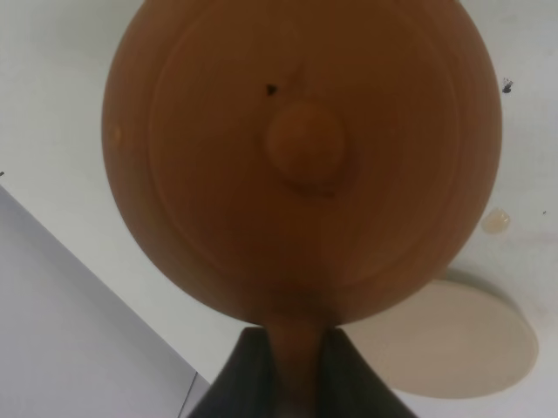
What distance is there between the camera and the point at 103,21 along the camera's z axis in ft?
0.71

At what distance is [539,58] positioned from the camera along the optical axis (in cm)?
18.5

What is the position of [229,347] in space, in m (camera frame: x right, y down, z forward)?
(-0.029, 0.086, 0.327)

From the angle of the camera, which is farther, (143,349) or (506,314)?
(143,349)

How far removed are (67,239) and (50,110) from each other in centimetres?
8.0

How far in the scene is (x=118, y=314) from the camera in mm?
321

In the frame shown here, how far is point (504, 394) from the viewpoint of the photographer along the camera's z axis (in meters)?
0.30

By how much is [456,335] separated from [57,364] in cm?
22.1

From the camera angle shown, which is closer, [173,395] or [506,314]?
[506,314]

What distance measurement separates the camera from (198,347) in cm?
33.2

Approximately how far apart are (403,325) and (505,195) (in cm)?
8.6

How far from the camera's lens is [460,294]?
0.24m

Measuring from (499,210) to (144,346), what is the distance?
0.22 m

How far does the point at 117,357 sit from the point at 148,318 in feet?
0.10

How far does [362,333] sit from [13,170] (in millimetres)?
196

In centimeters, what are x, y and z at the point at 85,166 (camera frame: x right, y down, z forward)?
(-9.5, -2.0, 26.4)

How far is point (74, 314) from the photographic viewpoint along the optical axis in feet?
1.02

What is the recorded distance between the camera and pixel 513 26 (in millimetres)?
180

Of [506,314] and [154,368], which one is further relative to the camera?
[154,368]

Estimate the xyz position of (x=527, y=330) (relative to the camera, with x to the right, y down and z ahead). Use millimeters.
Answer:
(117, 58, 251)

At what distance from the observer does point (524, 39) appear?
0.596ft
